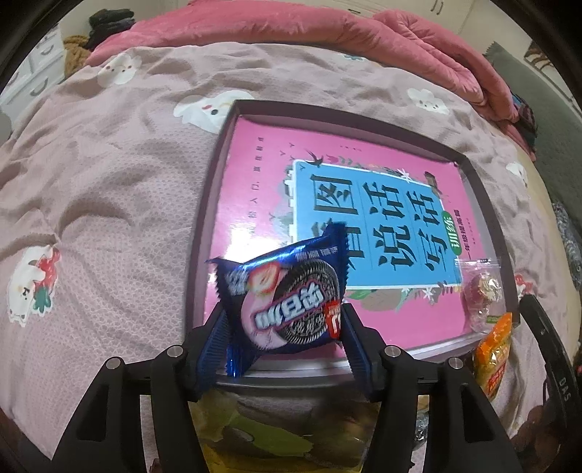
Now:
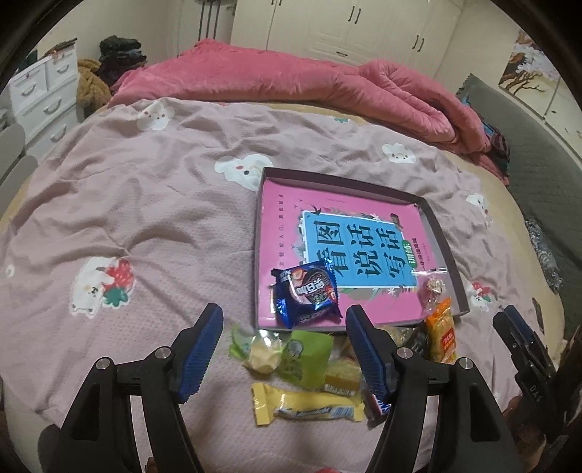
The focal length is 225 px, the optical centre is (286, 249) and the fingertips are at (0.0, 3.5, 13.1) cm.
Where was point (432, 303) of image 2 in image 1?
[483, 315]
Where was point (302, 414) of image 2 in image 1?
out of view
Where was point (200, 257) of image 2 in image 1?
[135, 238]
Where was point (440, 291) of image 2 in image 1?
[495, 297]
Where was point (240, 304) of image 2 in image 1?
[178, 317]
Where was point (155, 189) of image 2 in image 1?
[94, 151]
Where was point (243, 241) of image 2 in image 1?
[191, 211]
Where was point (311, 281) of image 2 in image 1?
[294, 292]
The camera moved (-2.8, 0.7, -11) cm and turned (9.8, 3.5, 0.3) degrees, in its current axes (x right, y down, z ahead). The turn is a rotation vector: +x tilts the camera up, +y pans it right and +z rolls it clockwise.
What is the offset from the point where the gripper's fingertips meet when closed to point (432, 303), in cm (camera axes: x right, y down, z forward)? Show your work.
Match in image 1: (483, 315)
Lens distortion: too large to triangulate
Depth by eye ≈ 23.8 cm
Right of the camera ≈ 18.7 cm
Down from the camera ≈ 6.9 cm
Offset = (right, down, depth) - fingertips = (18.7, 6.9, 23.8) - (0.0, 3.5, 13.1) = (18.7, 3.4, 10.7) cm
Between the fingers? no
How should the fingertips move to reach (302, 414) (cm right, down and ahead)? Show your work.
Match in image 1: out of view, so can't triangulate
Depth by eye ≈ 15.6 cm
Right of the camera ≈ 1.4 cm
Down from the camera ≈ 14.4 cm
Offset = (right, down, depth) - fingertips = (1.4, 14.4, 15.6) - (0.0, 3.5, 13.1) = (1.4, 10.9, 2.5) cm
Between the fingers? no
